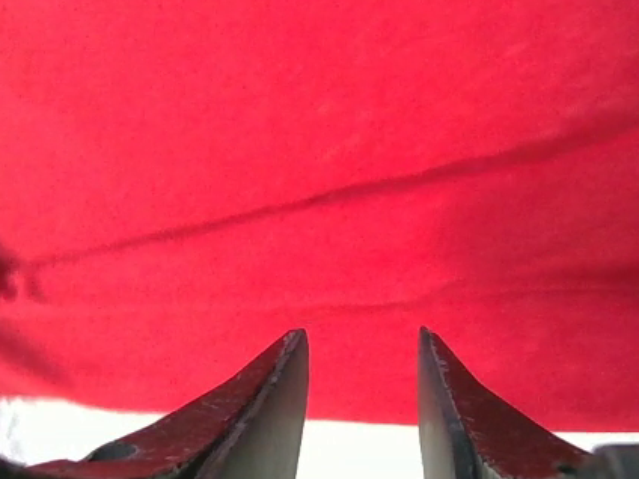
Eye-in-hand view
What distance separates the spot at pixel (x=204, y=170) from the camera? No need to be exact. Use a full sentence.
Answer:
The z-distance from the camera to the spot at pixel (x=204, y=170) is 244 millimeters.
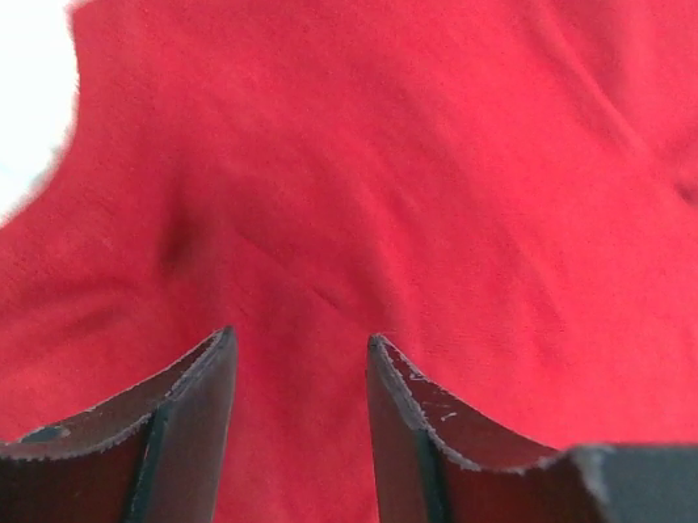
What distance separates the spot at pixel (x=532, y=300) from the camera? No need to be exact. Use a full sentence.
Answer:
The z-distance from the camera to the spot at pixel (x=532, y=300) is 282 millimeters.
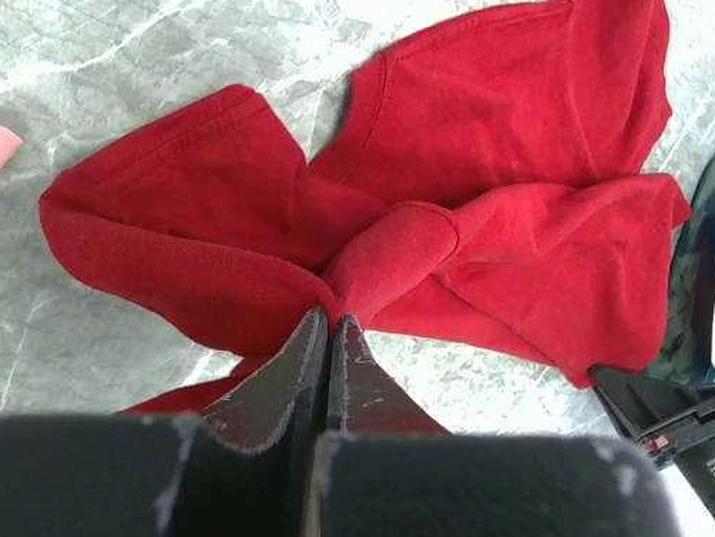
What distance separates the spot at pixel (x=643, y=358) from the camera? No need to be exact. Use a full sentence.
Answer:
The z-distance from the camera to the spot at pixel (x=643, y=358) is 537 millimeters.
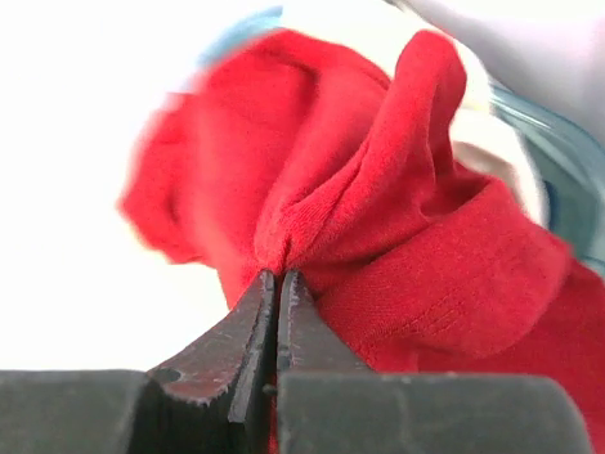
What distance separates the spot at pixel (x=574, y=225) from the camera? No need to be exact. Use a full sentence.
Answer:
The z-distance from the camera to the spot at pixel (x=574, y=225) is 341 millimeters.
